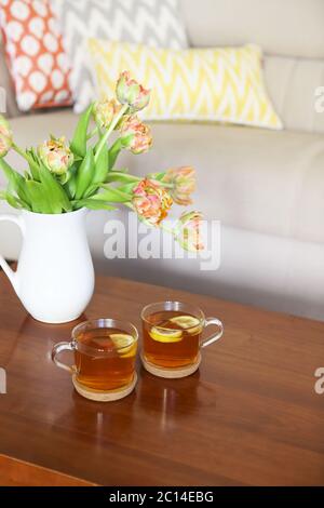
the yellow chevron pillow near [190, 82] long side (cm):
41.7
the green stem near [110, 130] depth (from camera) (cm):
153.2
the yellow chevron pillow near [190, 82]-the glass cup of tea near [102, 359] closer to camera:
glass cup of tea
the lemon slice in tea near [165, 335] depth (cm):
145.4
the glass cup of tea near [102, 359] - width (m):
0.108
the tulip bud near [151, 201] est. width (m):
0.061
